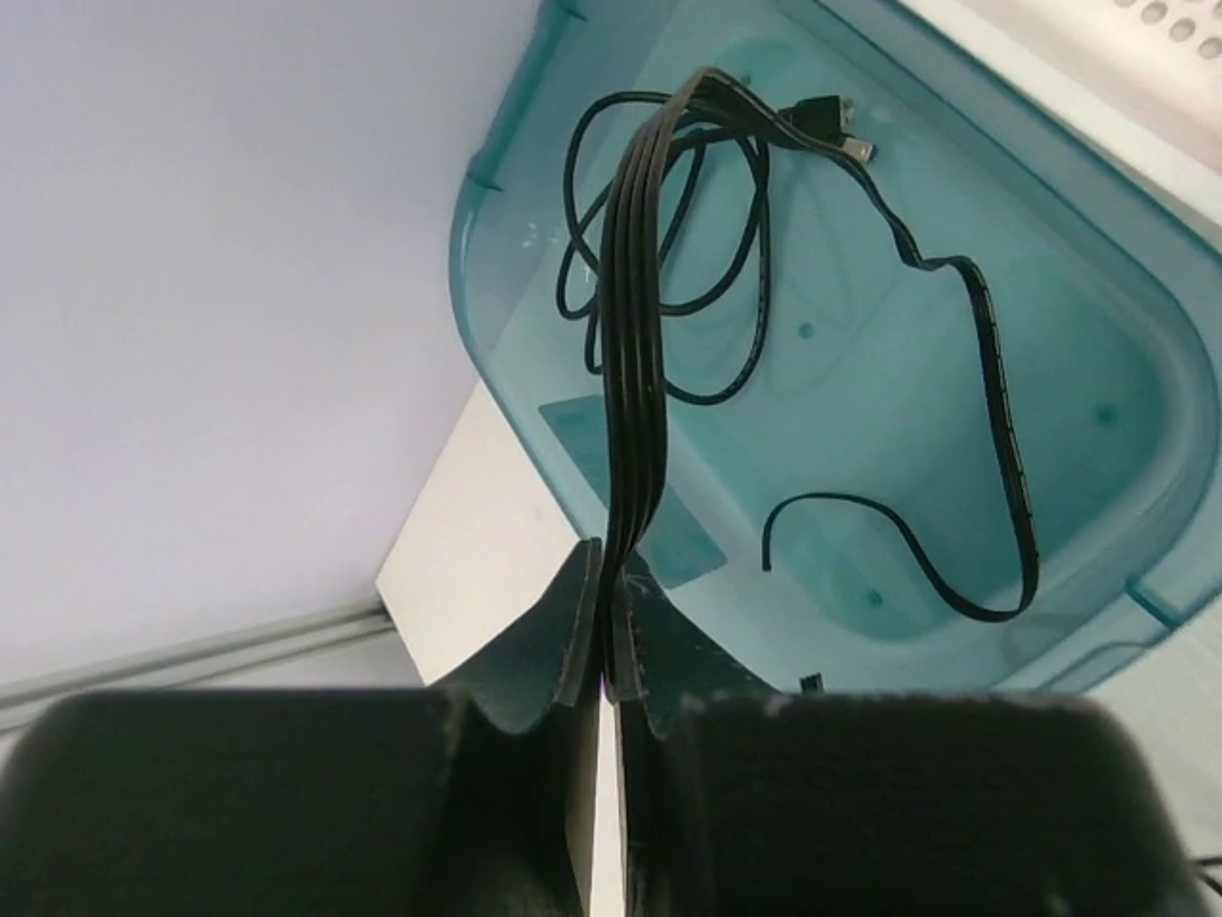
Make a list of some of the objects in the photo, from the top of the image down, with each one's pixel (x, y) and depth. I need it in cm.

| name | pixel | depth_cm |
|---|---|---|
| white perforated plastic basket | [1140, 79] | 26.1 |
| teal plastic bin | [867, 383] | 35.1 |

